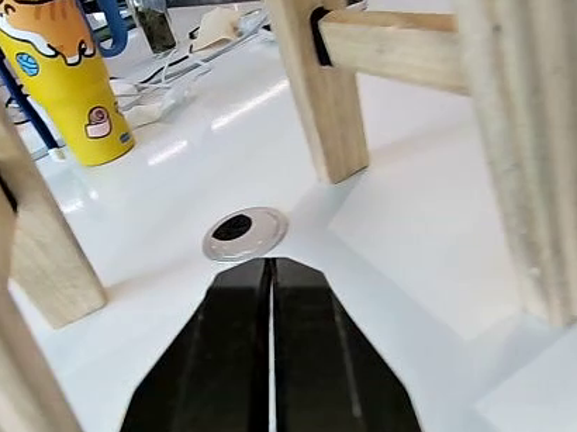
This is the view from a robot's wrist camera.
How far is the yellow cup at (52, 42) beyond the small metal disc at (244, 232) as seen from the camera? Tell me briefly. by 116 millimeters
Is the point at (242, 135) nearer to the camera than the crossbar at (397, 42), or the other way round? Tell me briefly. Looks like the crossbar at (397, 42).
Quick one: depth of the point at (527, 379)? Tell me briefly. About 166 millimeters from the camera.
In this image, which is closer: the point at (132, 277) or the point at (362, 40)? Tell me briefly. It looks like the point at (362, 40) is nearer.
